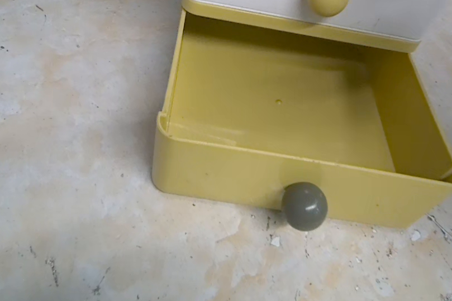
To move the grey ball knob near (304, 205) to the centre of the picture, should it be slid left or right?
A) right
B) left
B)
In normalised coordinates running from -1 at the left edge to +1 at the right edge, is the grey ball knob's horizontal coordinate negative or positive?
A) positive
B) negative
A)
